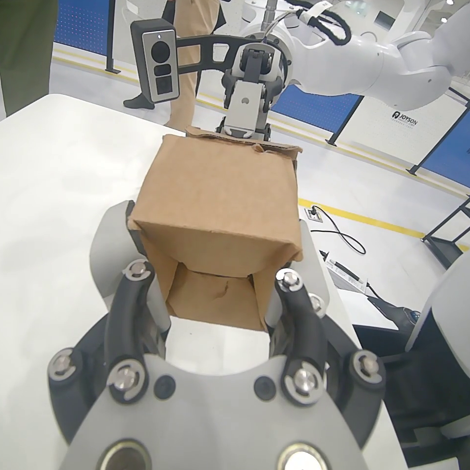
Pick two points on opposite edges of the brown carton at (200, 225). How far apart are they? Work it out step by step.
Physical size ≈ 7.5 cm
Edge pixels: (132, 213), (301, 243)
Size in the image = √((301 - 132)² + (243 - 213)²) = 172 px
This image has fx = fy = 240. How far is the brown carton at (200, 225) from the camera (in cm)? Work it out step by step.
Depth = focal length · physical size / size in the image = 240 · 7.5 / 172 = 10.5 cm
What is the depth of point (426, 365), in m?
0.510
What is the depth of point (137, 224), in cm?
10.4
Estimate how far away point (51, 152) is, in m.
0.373
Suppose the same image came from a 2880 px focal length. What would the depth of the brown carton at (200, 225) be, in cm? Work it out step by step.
Depth = focal length · physical size / size in the image = 2880 · 7.5 / 172 = 125.6 cm
